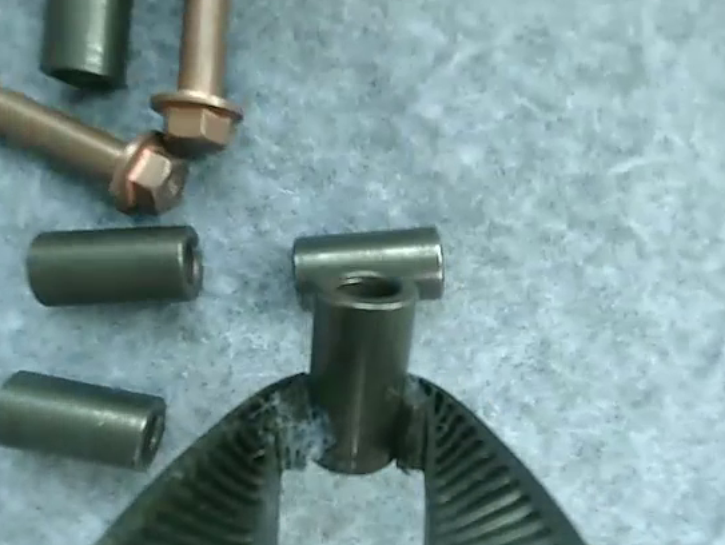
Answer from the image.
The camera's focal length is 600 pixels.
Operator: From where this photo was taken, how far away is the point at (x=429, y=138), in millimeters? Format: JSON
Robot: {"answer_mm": 150}
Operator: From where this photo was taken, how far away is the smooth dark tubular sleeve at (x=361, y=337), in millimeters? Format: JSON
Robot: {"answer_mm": 104}
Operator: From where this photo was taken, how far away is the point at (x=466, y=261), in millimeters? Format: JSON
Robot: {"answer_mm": 152}
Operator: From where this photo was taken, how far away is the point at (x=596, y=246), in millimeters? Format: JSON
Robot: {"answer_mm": 152}
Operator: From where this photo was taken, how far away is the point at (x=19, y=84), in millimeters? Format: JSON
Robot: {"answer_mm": 148}
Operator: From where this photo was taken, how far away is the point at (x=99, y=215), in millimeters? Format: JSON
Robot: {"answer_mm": 150}
